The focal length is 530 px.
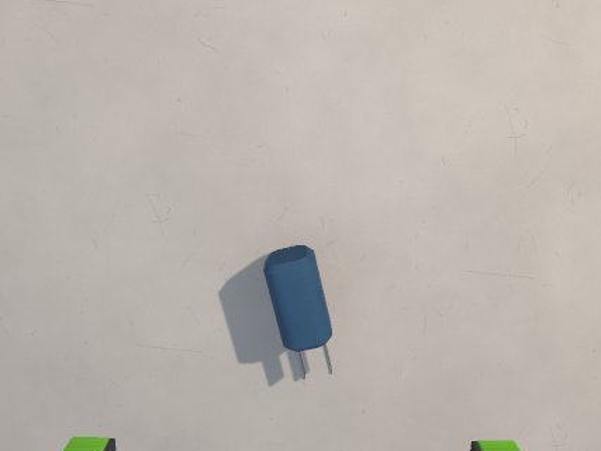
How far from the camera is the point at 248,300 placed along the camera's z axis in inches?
10.00

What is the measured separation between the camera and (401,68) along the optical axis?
22.6cm

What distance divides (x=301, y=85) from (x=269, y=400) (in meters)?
0.154

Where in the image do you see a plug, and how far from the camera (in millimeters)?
(299, 300), 226 millimeters

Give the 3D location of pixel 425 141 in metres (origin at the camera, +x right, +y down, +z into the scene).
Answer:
(0.055, -0.037, 0.235)

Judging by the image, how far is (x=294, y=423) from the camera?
27.3cm

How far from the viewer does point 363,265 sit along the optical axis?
9.85 inches

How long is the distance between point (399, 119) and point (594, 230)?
10.5 cm

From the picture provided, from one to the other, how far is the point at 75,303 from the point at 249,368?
89 millimetres

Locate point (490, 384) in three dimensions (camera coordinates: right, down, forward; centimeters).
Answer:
(9.4, 7.9, 26.8)

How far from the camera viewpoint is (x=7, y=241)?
24.4 cm

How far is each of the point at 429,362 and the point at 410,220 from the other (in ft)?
0.242

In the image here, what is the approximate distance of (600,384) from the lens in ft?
0.883

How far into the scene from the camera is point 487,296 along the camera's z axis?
0.255 metres

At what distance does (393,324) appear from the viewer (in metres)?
0.259
